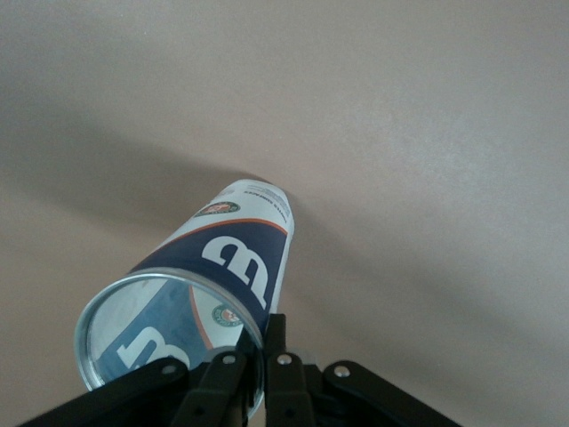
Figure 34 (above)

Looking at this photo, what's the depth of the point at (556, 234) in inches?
14.2 in
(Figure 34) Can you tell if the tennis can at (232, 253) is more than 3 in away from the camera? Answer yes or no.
Yes
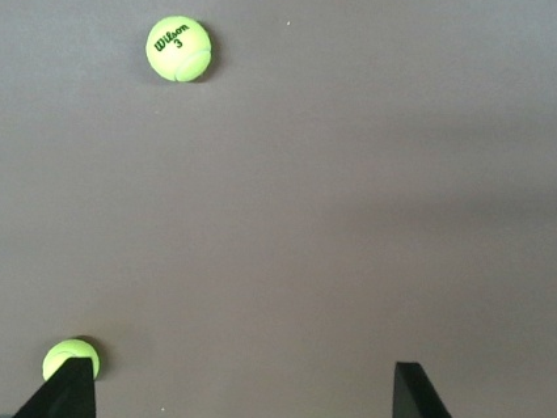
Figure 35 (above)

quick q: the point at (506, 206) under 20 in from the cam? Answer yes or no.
No
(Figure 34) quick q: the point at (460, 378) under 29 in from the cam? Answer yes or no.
Yes
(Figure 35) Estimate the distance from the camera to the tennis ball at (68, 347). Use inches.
25.2 in
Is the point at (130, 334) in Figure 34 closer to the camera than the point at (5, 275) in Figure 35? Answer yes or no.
Yes
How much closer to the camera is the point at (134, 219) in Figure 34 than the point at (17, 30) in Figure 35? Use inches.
9.8 in
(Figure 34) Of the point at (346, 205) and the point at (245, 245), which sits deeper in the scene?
The point at (346, 205)
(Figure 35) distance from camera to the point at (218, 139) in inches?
23.7 in
